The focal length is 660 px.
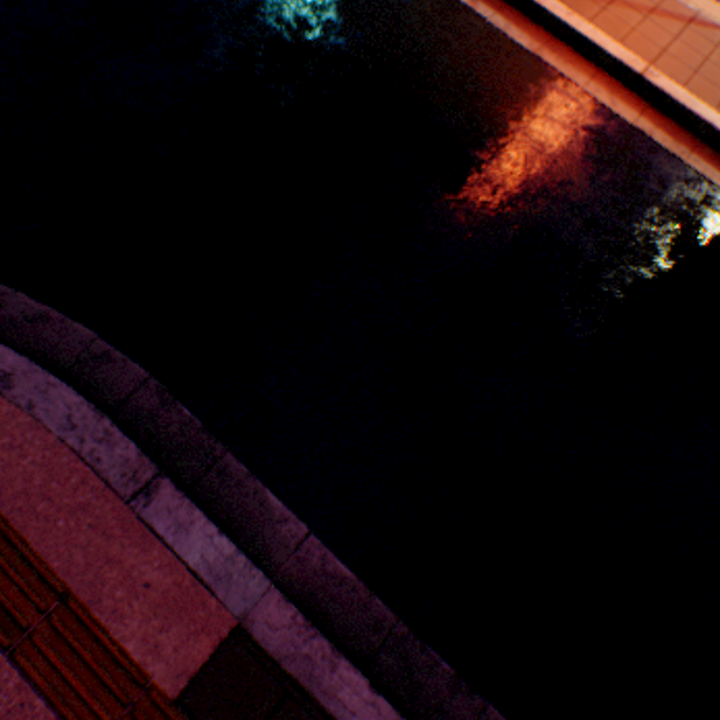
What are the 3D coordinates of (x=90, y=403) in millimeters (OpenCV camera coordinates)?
(-1347, 206, 3170)

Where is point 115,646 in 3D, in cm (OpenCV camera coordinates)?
(-104, 118, 279)

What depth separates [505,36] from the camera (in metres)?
6.15

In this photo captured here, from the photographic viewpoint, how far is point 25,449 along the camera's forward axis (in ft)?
9.75

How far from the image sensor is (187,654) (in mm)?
2886

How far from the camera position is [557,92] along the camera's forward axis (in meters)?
6.00

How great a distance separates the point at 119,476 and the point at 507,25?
5.48 m

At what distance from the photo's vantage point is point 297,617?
3.12 m

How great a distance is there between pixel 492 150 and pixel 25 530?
14.1 ft

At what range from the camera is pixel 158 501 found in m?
3.10

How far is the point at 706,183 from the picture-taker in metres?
6.07

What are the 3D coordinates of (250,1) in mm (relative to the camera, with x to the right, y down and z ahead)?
(-938, -3024, 5223)

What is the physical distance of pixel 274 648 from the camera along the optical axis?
3.02m

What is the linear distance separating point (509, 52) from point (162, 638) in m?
5.56

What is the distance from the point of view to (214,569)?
3.07 m
